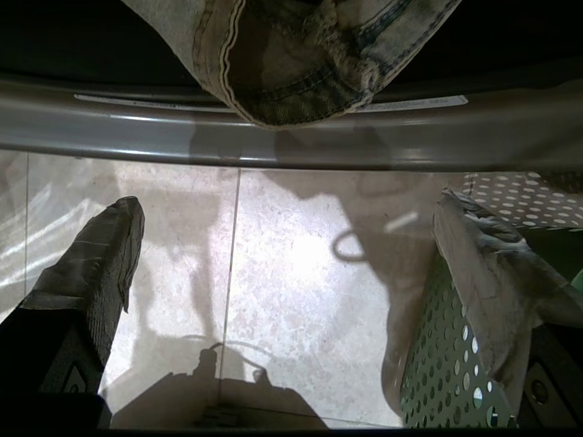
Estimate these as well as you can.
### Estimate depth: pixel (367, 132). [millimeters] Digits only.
256

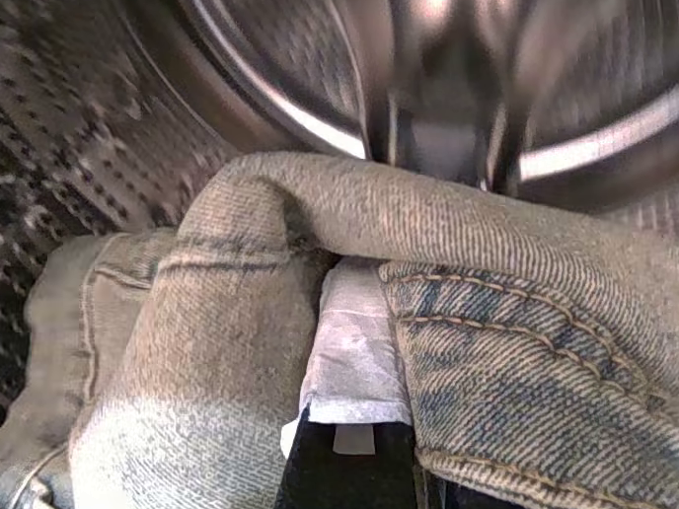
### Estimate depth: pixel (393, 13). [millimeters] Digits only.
558

